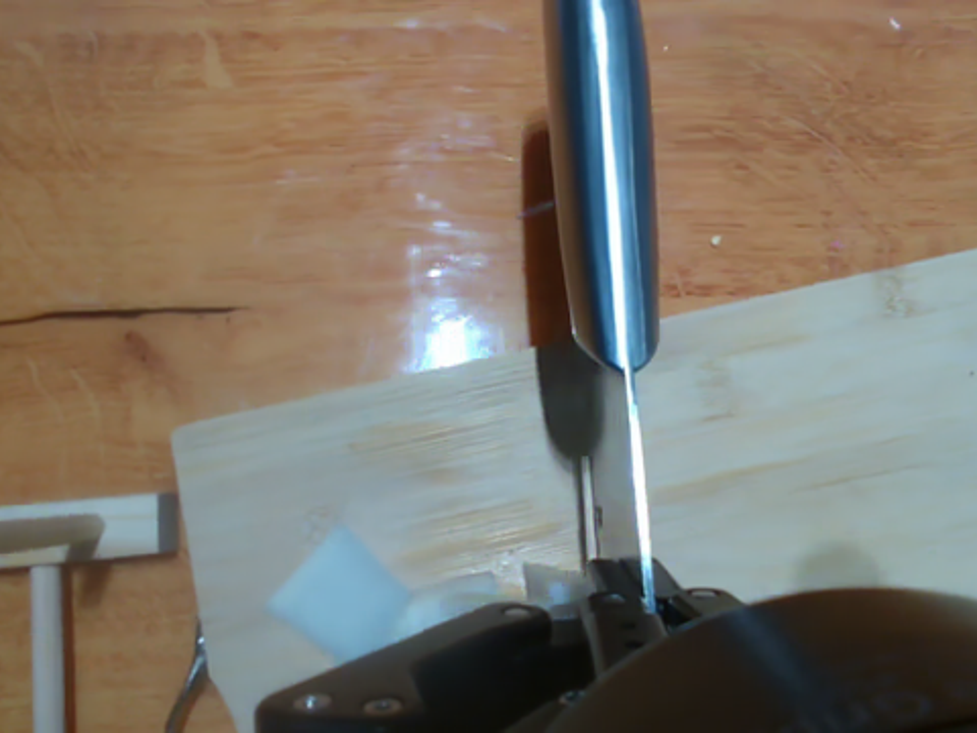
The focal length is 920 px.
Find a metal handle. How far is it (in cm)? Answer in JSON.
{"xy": [603, 149], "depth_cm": 18.4}
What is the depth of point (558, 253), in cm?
31.2
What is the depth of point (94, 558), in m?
0.292
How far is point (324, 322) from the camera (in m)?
0.310
